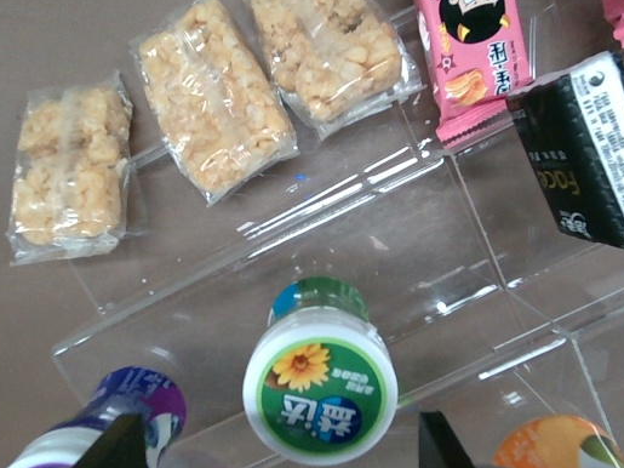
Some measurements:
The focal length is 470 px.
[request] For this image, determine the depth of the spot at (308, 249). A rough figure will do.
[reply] Approx. 0.32 m
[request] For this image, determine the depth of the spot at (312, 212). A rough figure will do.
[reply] Approx. 0.32 m
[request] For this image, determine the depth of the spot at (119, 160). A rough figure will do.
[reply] Approx. 0.29 m
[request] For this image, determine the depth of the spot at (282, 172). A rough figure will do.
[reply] Approx. 0.32 m
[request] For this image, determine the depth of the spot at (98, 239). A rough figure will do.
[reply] Approx. 0.27 m
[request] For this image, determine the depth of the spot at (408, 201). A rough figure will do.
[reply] Approx. 0.32 m
